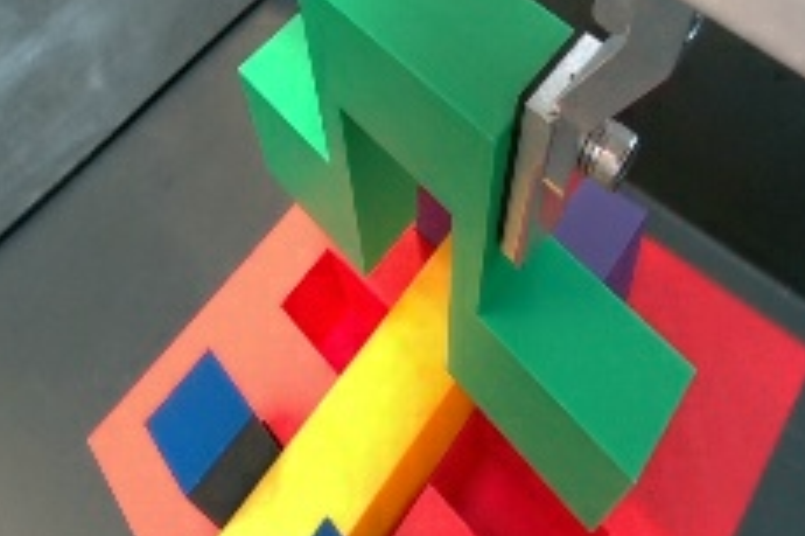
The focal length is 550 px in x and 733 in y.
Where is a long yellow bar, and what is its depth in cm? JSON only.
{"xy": [372, 443], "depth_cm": 20.4}
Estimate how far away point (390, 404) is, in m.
0.21
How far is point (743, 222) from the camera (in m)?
0.29
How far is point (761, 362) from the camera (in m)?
0.22
